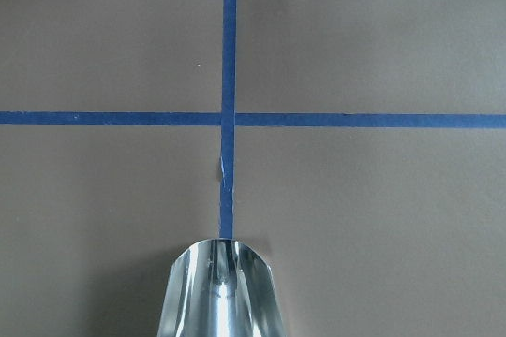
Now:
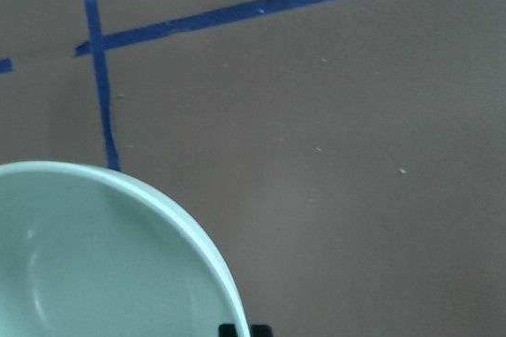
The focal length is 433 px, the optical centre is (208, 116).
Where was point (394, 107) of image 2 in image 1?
out of view
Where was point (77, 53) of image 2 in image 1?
out of view
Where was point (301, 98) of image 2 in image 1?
out of view
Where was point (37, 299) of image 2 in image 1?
out of view
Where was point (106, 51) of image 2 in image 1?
out of view
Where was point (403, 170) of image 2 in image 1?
out of view
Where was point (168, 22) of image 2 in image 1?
out of view
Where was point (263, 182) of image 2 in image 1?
out of view
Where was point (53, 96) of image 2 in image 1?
out of view
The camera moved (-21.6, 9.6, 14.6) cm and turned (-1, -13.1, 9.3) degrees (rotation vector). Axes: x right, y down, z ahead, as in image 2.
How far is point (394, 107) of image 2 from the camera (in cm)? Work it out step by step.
Same point in image 1: out of view, so can't triangulate
Depth by eye: about 23.7 cm
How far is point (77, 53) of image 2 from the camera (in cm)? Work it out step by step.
Same point in image 1: out of view, so can't triangulate
Depth by eye: about 29.9 cm
